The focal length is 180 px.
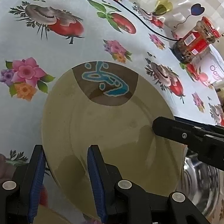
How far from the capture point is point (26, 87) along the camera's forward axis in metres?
0.173

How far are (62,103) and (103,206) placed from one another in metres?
0.087

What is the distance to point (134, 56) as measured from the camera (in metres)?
0.319

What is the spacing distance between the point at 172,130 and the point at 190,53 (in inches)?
13.37

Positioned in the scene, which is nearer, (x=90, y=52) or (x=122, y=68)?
(x=122, y=68)

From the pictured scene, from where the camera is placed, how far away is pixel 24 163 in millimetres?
142

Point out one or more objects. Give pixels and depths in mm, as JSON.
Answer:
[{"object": "beige plate", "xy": [110, 130], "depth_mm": 165}]

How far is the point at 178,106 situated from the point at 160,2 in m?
0.320

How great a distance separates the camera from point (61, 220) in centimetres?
11.2

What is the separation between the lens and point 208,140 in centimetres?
11.0

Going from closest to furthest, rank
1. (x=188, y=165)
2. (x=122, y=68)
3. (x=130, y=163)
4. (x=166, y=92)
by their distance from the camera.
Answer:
(x=130, y=163)
(x=122, y=68)
(x=188, y=165)
(x=166, y=92)

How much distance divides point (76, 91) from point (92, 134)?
0.039 metres

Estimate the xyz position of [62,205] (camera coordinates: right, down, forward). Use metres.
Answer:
(-0.040, 0.086, 0.146)

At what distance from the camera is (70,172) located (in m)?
0.119

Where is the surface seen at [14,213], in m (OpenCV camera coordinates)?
(-0.037, 0.043, 0.058)

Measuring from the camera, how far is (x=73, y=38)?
24.7cm

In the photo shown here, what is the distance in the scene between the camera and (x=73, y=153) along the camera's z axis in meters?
0.128

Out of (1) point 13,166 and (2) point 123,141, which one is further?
(2) point 123,141
